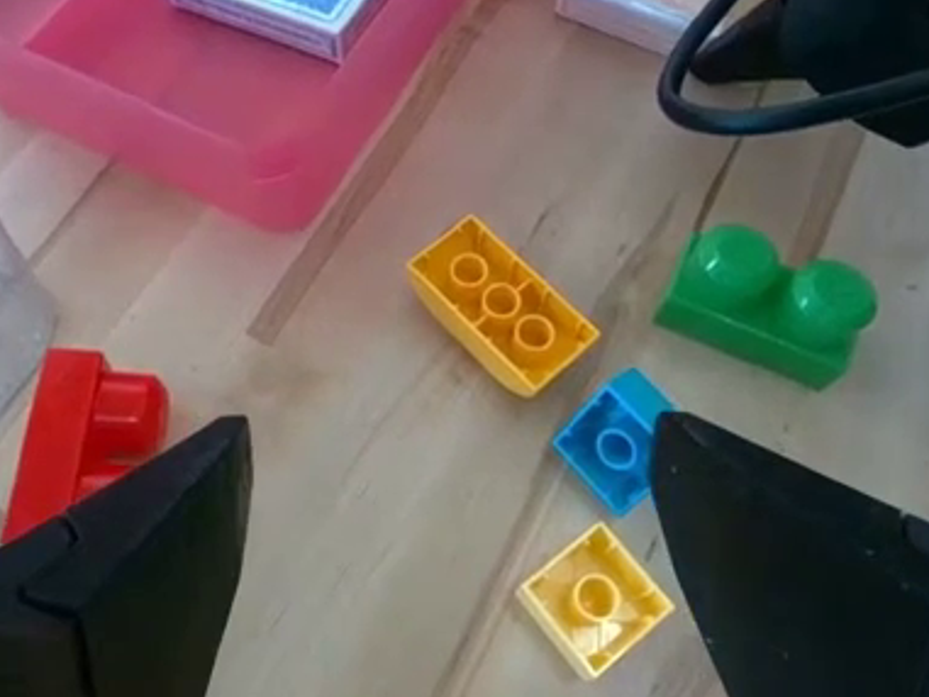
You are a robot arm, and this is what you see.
Suppose the green brick at x=781, y=315 gets packed so it sits right over the blue brick at x=603, y=442. In the photo, does the green brick at x=781, y=315 move left or right? left
To find the blue brick at x=603, y=442 in the image after spotting the green brick at x=781, y=315, should I look right or left? left
